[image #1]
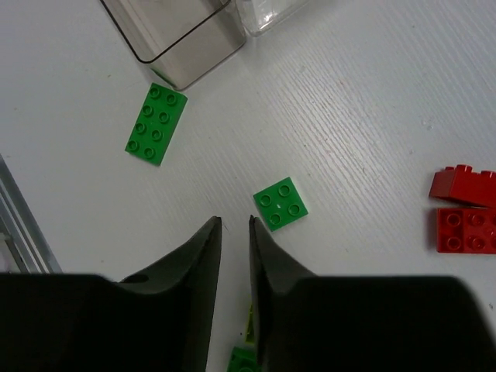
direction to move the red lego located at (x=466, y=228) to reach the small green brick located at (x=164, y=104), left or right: left
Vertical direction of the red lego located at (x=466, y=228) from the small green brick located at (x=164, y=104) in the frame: down
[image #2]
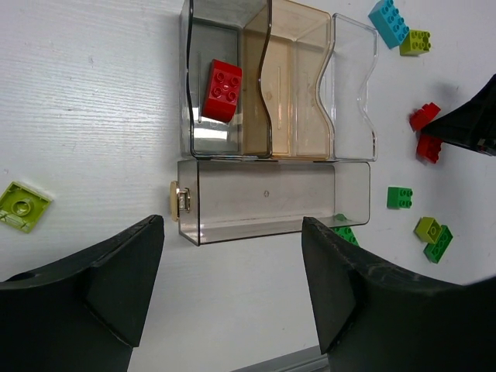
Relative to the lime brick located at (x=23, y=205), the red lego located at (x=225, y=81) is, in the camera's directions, 6.7 inches to the right, 5.0 inches up and 2.4 inches forward.
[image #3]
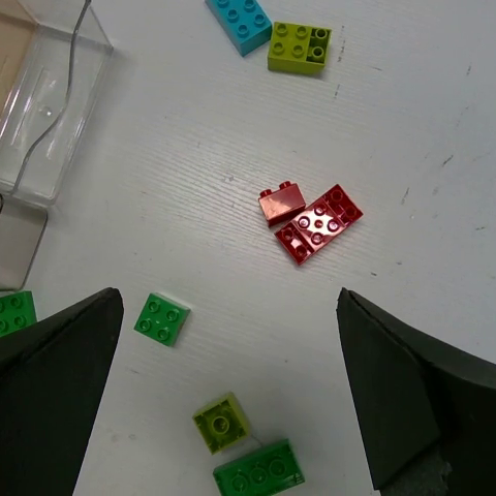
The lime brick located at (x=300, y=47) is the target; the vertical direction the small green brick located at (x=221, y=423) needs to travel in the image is up.
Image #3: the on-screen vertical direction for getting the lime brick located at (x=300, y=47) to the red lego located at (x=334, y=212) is down
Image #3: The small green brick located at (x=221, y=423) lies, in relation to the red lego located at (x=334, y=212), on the left side of it in the image.
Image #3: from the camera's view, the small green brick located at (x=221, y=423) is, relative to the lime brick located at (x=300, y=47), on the left.
